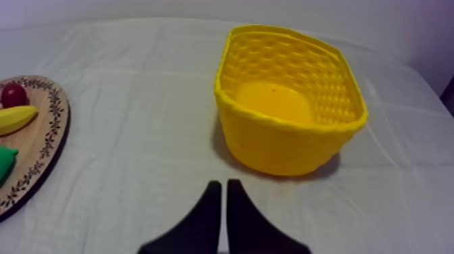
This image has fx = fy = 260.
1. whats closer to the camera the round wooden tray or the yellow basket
The round wooden tray
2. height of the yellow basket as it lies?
102 mm
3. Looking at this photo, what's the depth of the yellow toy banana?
275 mm
